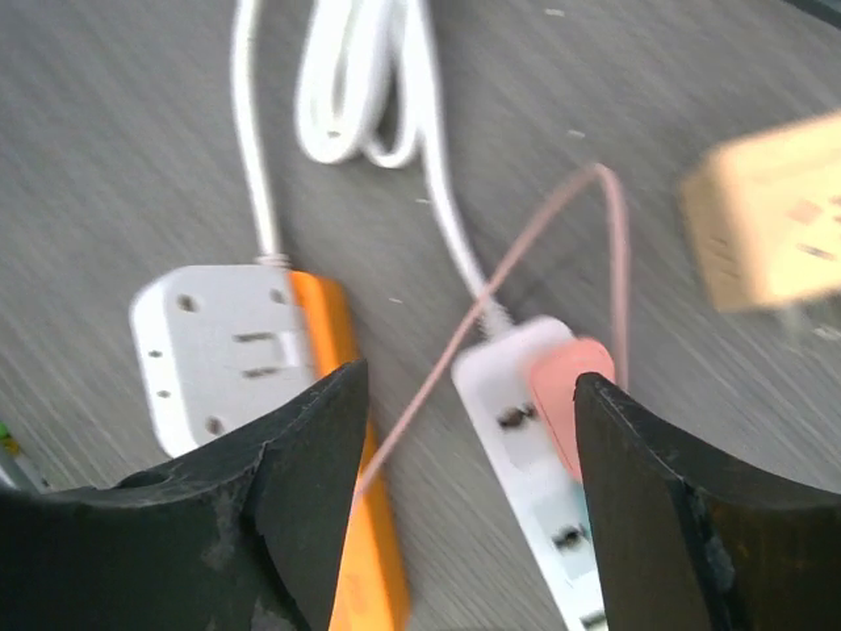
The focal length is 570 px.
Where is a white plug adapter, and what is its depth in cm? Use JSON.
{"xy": [217, 318], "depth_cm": 18.6}
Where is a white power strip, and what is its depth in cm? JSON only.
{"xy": [542, 489], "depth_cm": 21.7}
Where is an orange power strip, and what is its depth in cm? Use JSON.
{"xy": [372, 592], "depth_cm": 21.8}
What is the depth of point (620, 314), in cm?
24.6
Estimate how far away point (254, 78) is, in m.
0.258
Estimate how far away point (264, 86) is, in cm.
25.9
